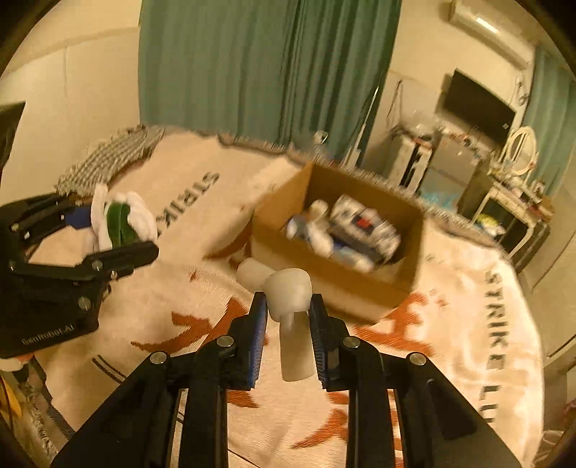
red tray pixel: not in view
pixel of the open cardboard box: (396, 288)
